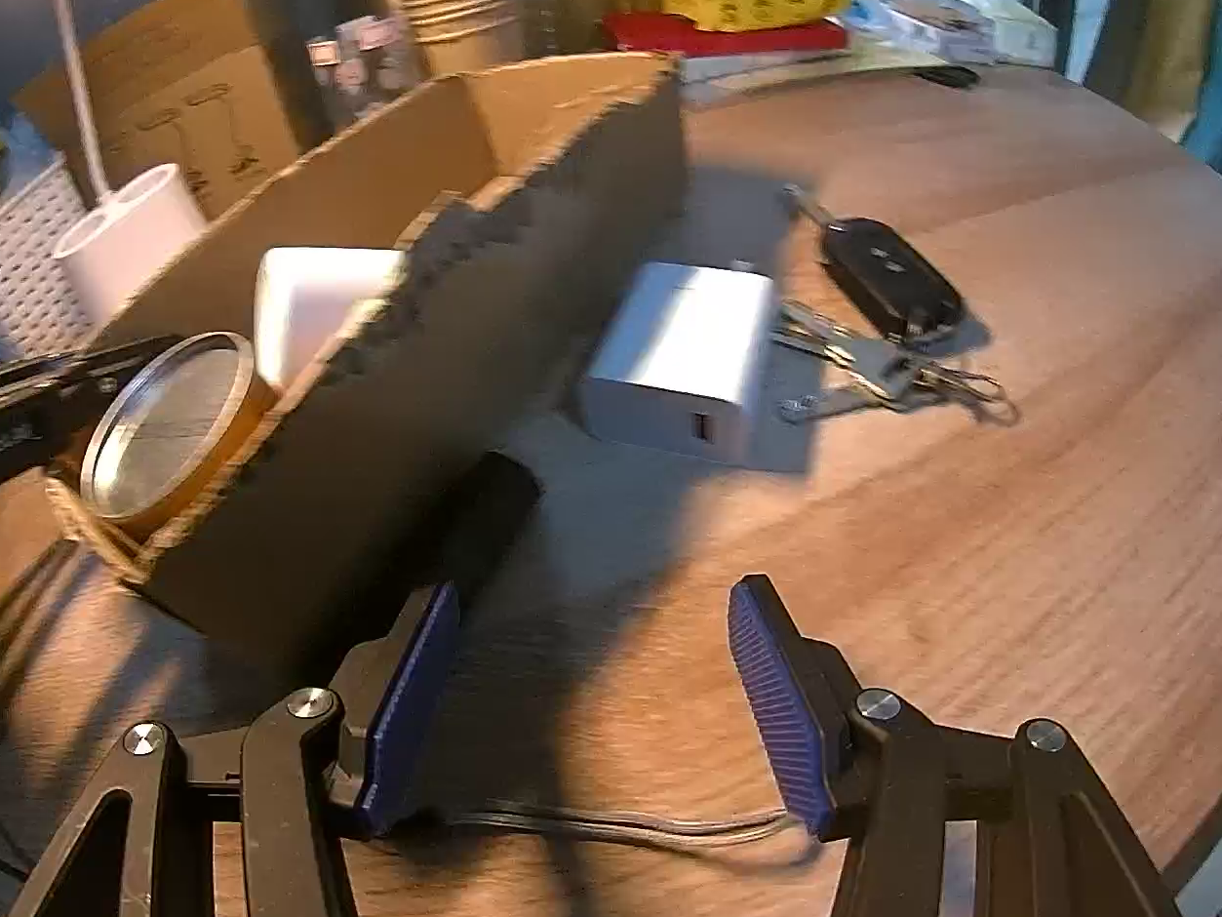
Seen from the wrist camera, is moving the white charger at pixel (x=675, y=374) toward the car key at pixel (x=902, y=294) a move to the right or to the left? right
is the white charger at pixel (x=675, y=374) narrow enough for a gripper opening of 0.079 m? yes
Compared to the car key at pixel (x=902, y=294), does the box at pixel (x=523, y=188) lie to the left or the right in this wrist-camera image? left
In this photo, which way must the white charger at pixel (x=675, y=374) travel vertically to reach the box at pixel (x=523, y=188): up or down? up
